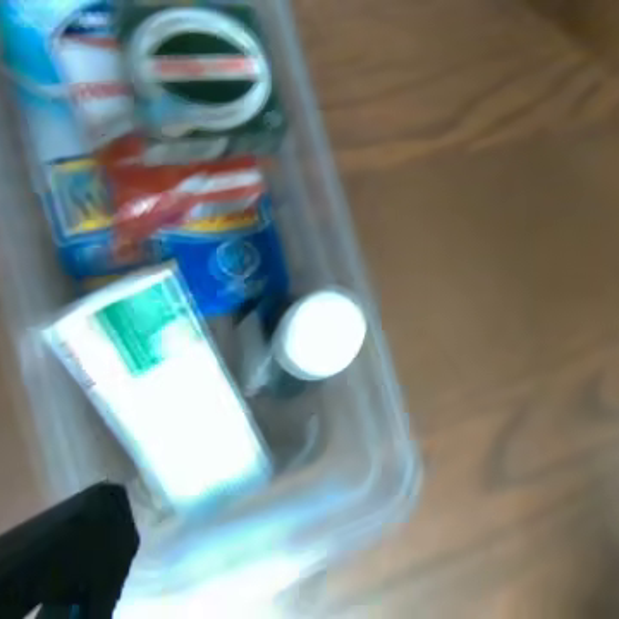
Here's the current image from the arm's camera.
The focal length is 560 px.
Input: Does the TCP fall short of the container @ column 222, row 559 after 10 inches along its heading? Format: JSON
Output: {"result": false}
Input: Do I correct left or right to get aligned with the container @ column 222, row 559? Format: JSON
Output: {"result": "left"}
